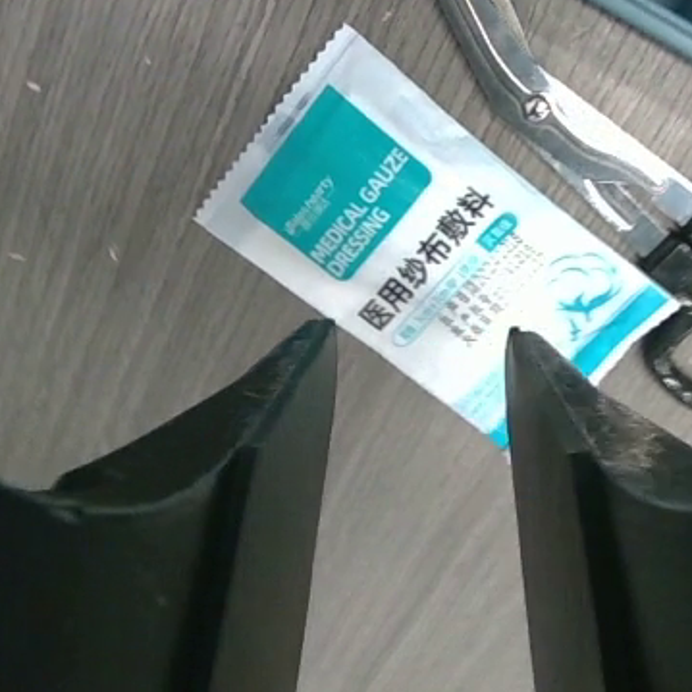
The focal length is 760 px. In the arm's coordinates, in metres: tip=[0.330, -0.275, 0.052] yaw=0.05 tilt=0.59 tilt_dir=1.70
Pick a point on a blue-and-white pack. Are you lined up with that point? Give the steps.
Blue-and-white pack: at (378, 211)
Where the gripper would land: (425, 283)
Error right in the image ~ -0.011 m
Error up in the image ~ 0.019 m
Image right, in the arm's axes = (cos(yaw), sin(yaw)) = (cos(0.05), sin(0.05)) = (0.999, 0.050)
Image up, in the arm's axes = (-sin(yaw), cos(yaw)) = (-0.050, 0.999)
Move = error right * image right + error up * image up = -0.011 * (0.999, 0.050) + 0.019 * (-0.050, 0.999) = (-0.012, 0.018) m
New position = tip + move = (0.330, -0.275) + (-0.012, 0.018) = (0.318, -0.257) m
Length of the move = sqrt((-0.012)**2 + 0.018**2) = 0.022 m
Lined up (within 0.02 m)? 0.022 >= 0.02, so no
